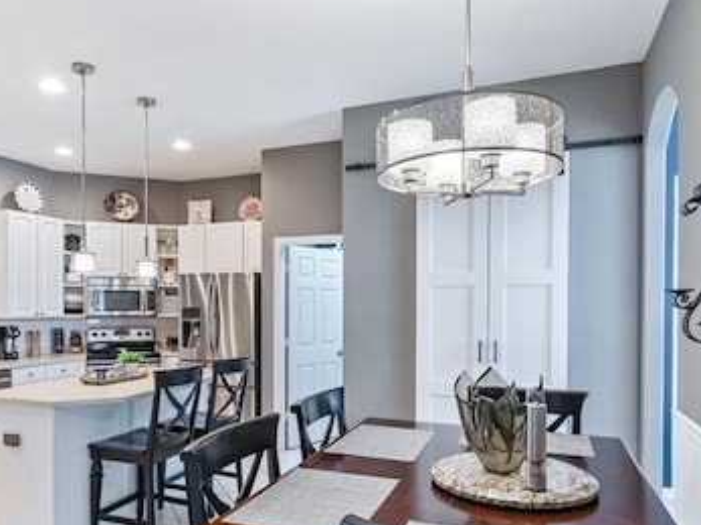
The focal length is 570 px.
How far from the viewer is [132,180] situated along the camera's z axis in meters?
6.44

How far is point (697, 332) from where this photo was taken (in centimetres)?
239

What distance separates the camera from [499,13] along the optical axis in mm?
3049

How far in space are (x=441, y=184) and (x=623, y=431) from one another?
7.85 ft

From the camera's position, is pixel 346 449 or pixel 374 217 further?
pixel 374 217

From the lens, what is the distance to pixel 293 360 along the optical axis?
5.32 meters

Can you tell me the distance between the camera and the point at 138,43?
3.20 metres

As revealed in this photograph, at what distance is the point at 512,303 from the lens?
3750mm

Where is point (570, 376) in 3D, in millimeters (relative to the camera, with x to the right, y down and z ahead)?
(1386, 735, 3703)

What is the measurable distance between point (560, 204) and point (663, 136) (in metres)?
0.70

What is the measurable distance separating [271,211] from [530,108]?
369 cm

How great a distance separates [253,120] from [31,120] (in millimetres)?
1728

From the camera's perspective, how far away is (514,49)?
11.5ft

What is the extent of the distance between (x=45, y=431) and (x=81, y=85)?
2243 millimetres

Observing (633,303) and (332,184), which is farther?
(332,184)

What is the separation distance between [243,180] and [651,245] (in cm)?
415

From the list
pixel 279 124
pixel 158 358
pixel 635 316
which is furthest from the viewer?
pixel 158 358

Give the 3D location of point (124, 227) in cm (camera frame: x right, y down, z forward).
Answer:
(-245, -37, 605)

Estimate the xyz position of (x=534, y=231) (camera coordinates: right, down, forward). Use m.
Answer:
(1.15, -0.19, 3.73)

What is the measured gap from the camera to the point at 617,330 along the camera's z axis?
3.67 m

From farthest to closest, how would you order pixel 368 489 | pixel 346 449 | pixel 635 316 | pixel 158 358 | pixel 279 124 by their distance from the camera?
pixel 158 358, pixel 279 124, pixel 635 316, pixel 346 449, pixel 368 489

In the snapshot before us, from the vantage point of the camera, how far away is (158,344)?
6411 mm

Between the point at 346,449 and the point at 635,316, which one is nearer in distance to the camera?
the point at 346,449
